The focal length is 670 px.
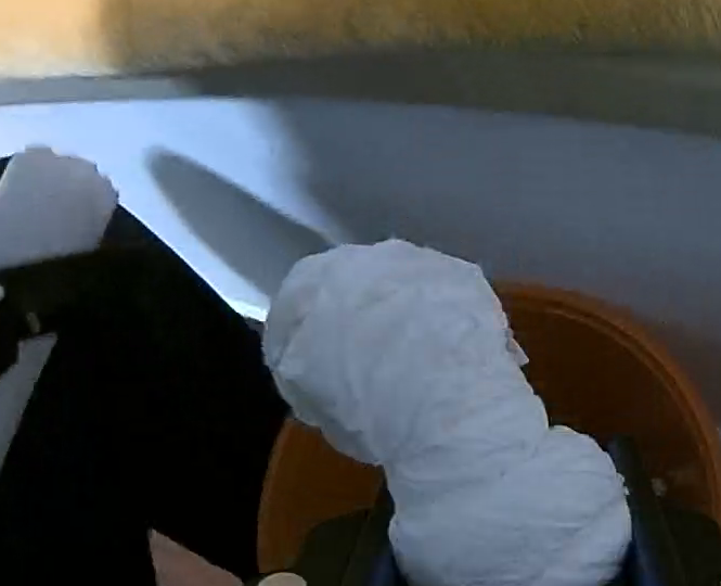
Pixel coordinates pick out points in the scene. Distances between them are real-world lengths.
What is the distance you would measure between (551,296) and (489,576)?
249 millimetres

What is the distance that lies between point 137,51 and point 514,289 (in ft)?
0.698

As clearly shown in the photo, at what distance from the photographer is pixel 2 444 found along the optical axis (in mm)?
169

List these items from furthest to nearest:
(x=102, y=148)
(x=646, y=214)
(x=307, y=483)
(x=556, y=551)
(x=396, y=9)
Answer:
(x=102, y=148) → (x=307, y=483) → (x=646, y=214) → (x=396, y=9) → (x=556, y=551)

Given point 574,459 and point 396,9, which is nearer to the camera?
point 574,459

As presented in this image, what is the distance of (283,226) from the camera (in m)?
0.414

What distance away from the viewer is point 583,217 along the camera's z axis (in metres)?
0.257

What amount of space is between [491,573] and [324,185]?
0.276m

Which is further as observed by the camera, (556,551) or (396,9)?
(396,9)

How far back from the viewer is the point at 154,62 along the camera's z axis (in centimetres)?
21.2

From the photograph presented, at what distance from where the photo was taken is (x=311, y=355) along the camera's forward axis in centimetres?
9.5

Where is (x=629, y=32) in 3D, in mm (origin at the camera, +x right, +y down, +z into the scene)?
(52, -54, 120)

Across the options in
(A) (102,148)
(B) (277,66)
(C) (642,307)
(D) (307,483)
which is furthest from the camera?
(A) (102,148)

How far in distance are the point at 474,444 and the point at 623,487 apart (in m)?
0.024

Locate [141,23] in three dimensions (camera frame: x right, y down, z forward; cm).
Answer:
(-7.6, -8.7, 20.0)

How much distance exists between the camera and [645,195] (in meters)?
0.224

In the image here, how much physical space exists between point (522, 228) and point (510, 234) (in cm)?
1.3

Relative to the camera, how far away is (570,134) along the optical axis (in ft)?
0.700

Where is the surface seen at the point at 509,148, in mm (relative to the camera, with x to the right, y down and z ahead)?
(53, -54, 238)

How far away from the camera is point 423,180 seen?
291mm

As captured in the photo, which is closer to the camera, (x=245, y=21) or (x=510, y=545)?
(x=510, y=545)

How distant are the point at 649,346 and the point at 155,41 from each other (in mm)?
243

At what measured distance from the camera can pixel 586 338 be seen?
12.58 inches
